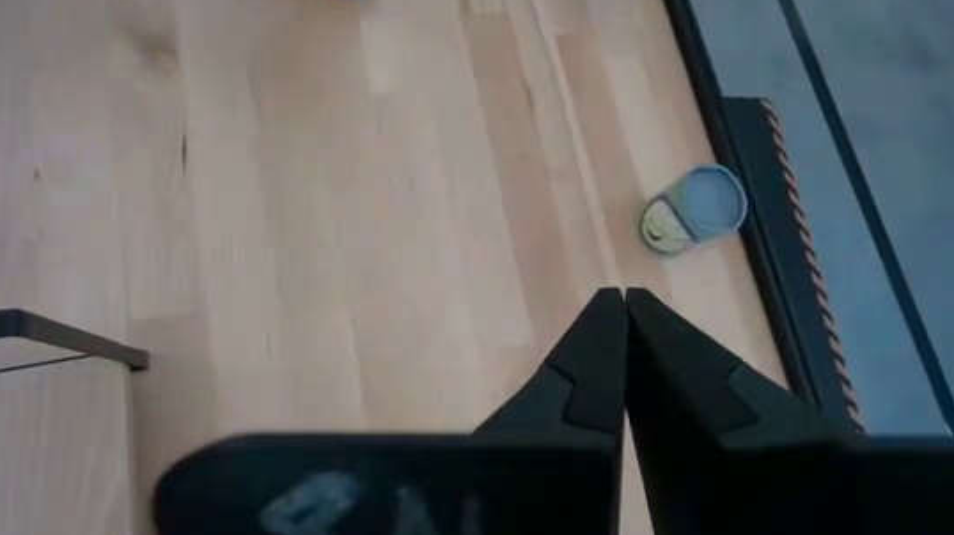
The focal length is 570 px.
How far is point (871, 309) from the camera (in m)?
1.734
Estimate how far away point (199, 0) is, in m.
0.467
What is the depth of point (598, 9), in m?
0.616
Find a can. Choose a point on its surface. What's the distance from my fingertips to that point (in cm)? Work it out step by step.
Where the fingertips would meet: pixel (614, 320), depth ≈ 10.9 cm
Can: pixel (697, 211), depth ≈ 48.3 cm
Ahead = object depth - fingertip depth = 48.3 - 10.9 = 37.4 cm
Right of the fingertips ≈ 10.7 cm
Down from the fingertips ≈ -2.8 cm
Distance = sqrt(ahead^2 + right^2 + down^2) = sqrt(37.4^2 + 10.7^2 + (-2.8)^2) = 39.0 cm
